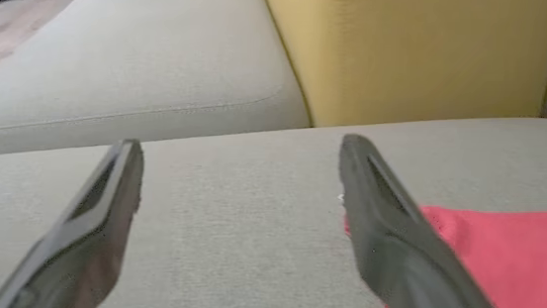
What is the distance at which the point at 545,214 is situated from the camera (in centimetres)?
37.4

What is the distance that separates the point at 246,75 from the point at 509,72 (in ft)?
1.204

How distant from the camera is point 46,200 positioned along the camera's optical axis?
1.417 ft

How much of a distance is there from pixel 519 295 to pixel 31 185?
0.412 metres

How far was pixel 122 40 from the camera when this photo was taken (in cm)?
86.7

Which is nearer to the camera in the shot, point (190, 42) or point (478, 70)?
point (478, 70)

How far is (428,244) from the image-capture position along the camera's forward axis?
0.083 metres

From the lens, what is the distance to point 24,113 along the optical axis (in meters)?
0.695

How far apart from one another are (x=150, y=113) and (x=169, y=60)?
0.126m

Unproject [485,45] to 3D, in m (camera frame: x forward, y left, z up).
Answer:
(0.629, -0.268, 0.139)

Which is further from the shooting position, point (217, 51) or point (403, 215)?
point (217, 51)

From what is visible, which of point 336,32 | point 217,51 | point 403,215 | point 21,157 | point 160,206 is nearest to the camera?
point 403,215

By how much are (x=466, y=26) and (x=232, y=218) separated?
1.338ft

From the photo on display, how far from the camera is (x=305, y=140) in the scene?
0.525 meters

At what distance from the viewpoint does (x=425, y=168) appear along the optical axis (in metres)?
0.455

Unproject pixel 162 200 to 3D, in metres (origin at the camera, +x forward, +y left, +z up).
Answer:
(0.420, 0.097, -0.040)

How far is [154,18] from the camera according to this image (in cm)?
98.5

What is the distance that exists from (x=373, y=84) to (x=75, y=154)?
383mm

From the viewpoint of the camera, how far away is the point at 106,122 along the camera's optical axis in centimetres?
68.9

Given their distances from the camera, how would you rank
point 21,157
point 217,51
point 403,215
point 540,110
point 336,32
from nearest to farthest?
point 403,215, point 21,157, point 336,32, point 540,110, point 217,51

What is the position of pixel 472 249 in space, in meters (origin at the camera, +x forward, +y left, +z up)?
(0.329, -0.127, -0.060)

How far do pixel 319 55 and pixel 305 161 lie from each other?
0.864ft

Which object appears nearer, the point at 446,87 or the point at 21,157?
the point at 21,157
